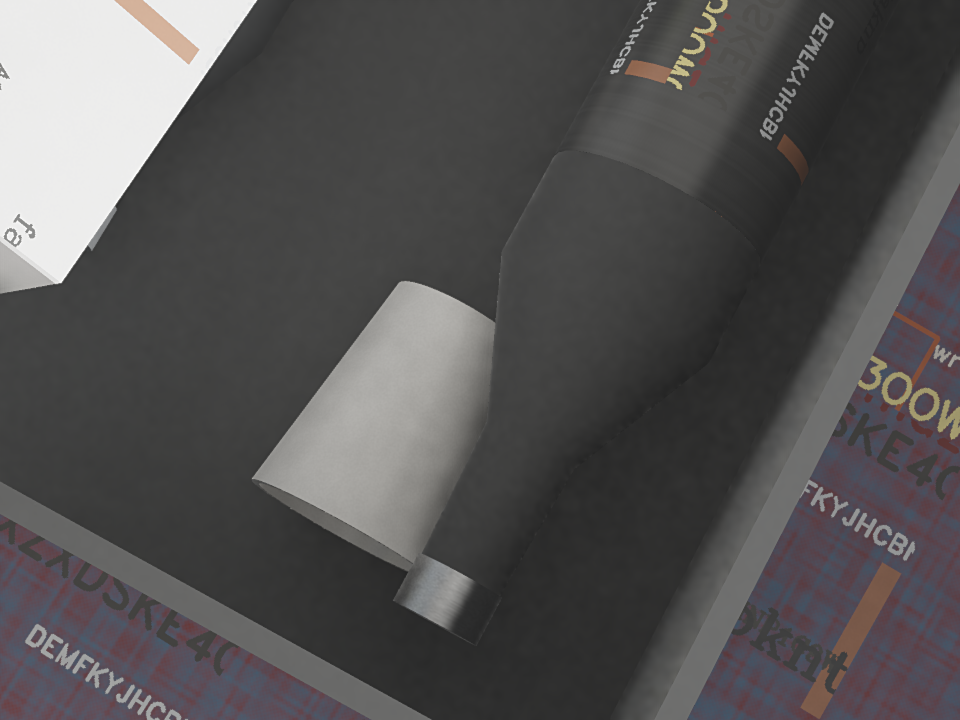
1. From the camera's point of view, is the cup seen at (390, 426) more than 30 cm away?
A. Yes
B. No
A
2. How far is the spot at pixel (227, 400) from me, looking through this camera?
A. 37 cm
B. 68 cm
B
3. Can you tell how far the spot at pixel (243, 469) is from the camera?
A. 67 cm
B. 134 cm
A
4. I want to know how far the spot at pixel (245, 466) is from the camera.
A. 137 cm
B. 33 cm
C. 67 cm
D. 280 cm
C
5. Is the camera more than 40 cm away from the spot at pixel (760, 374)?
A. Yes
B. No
A
